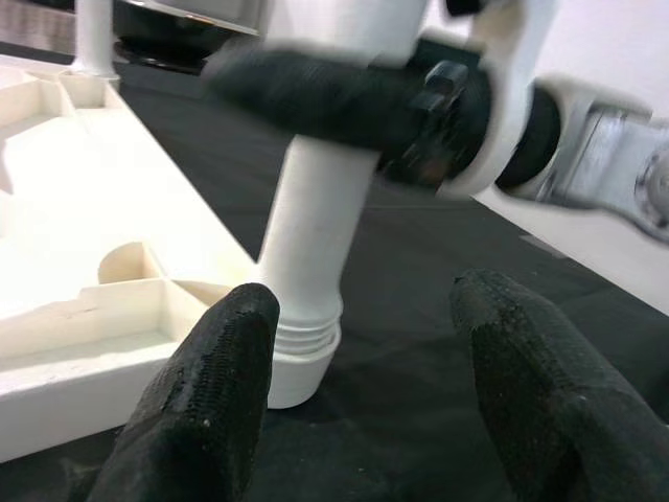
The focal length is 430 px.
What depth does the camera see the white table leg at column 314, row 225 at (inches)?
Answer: About 6.7 inches.
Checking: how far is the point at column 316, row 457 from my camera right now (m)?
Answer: About 0.200 metres.
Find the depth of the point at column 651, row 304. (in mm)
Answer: About 578 millimetres.
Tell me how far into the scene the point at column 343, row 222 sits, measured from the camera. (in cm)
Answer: About 17.2 centimetres.
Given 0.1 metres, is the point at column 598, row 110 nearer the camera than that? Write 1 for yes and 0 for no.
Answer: 0
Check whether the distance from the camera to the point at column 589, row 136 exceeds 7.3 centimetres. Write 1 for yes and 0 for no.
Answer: 1
